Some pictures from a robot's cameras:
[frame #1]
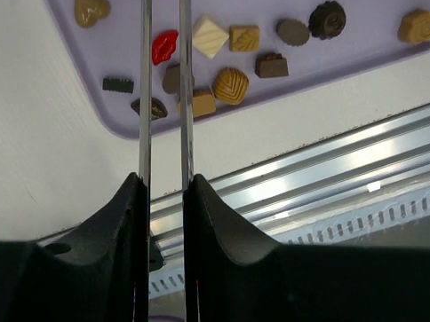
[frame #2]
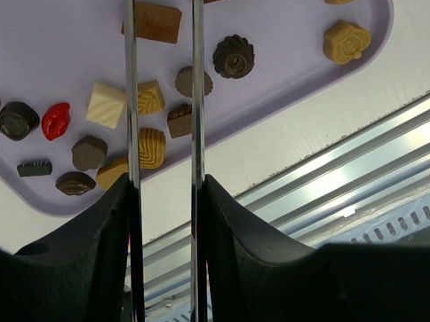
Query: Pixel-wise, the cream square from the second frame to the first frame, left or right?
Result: Right.
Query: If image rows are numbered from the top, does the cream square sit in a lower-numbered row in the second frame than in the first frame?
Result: No.
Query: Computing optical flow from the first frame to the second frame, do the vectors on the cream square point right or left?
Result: Left.
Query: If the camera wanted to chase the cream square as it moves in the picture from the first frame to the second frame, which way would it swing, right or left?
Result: Left.
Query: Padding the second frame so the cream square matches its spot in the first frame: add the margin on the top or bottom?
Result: Bottom.
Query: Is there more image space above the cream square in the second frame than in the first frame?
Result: Yes.
